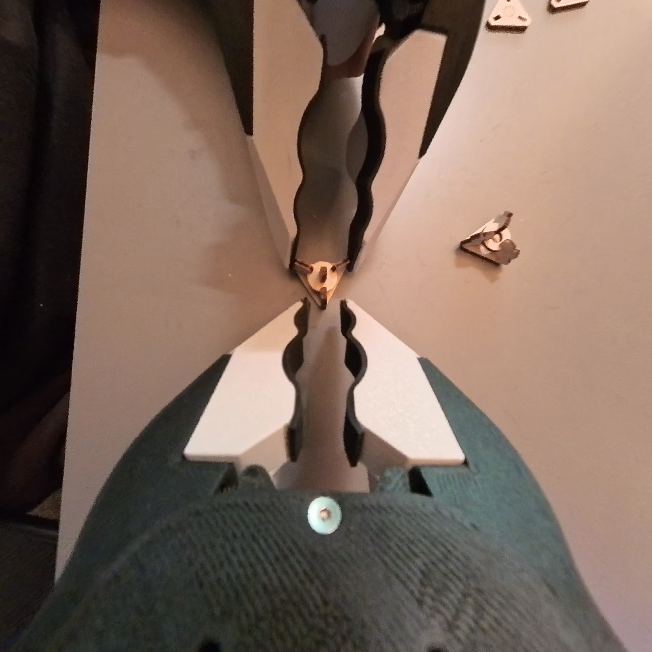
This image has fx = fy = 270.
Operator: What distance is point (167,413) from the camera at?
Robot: around 7.3 centimetres
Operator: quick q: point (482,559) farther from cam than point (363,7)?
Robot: nope
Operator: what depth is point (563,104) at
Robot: around 18.7 centimetres
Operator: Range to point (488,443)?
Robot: around 6.6 centimetres
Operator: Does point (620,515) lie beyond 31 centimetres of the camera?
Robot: nope
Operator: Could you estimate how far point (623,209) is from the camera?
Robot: around 18.3 centimetres
